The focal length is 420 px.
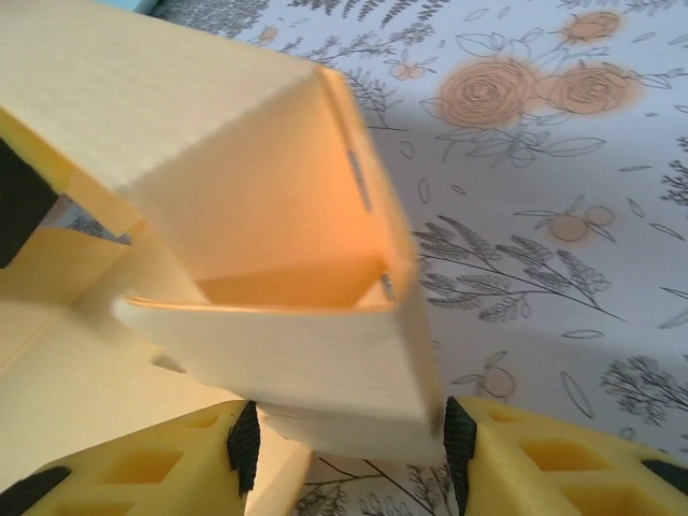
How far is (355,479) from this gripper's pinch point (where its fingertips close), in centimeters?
5.0

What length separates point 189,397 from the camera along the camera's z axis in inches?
6.30

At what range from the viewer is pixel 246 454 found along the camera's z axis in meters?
0.083

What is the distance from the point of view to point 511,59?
19.3cm

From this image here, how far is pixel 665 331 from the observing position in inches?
4.82

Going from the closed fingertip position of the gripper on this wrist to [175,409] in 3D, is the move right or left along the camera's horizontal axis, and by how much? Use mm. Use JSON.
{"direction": "left", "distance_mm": 67}

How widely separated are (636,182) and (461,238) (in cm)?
6.3

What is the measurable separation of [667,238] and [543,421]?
97 millimetres

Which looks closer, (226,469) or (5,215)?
(226,469)

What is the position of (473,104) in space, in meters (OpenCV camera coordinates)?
(0.056, -0.068, 0.187)

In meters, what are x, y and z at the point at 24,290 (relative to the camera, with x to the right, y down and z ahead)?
(-0.153, 0.016, 0.196)

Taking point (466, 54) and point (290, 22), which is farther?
point (290, 22)

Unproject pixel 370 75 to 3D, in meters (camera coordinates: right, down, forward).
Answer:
(0.012, -0.095, 0.218)

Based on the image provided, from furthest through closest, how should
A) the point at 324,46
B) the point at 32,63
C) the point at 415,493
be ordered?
the point at 324,46 → the point at 415,493 → the point at 32,63

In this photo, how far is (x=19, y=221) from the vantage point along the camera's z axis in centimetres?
15.1

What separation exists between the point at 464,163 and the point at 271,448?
131mm

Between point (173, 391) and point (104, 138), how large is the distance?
0.123 meters

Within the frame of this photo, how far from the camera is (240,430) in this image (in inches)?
3.11

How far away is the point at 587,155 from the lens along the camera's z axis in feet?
0.517

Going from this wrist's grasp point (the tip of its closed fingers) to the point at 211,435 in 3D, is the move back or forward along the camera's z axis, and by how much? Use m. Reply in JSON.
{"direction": "back", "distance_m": 0.022}

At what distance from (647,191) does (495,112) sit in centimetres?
6.8

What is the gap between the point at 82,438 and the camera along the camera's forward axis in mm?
166

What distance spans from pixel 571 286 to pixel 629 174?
0.161 ft

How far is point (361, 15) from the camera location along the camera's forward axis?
0.246m

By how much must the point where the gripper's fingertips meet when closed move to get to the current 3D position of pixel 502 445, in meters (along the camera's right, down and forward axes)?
(0.024, -0.005, -0.025)

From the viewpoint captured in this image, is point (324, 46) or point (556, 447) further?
point (324, 46)

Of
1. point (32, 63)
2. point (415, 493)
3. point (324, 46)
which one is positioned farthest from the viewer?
point (324, 46)
